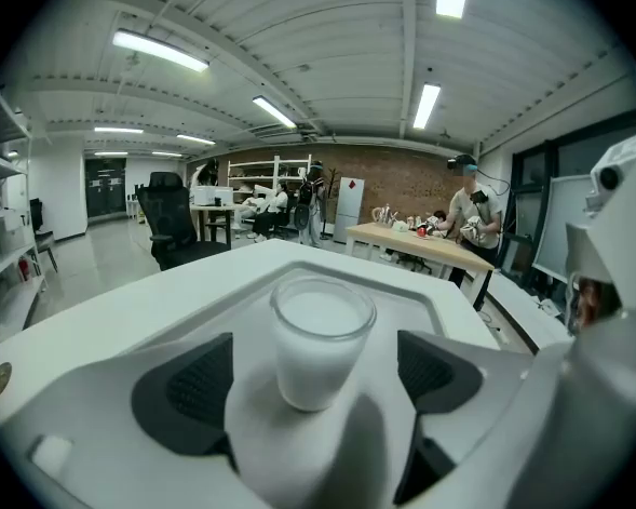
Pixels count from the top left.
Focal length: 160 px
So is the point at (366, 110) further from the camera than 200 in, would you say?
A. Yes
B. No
B.
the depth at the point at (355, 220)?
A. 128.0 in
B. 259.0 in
A.
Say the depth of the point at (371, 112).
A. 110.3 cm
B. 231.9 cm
B.
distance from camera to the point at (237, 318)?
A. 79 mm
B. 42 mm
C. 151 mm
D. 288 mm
C.
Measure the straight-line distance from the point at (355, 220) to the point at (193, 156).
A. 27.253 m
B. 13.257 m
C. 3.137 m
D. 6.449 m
D.
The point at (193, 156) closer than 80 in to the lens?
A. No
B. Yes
A.
